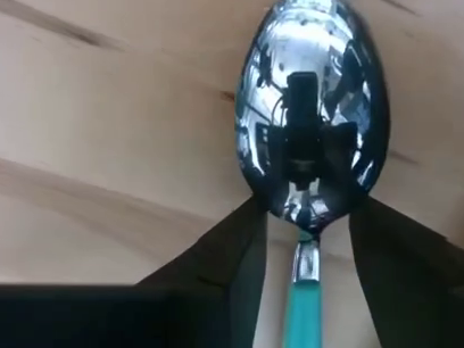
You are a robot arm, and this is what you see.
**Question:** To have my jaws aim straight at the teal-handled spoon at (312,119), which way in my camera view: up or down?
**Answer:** up

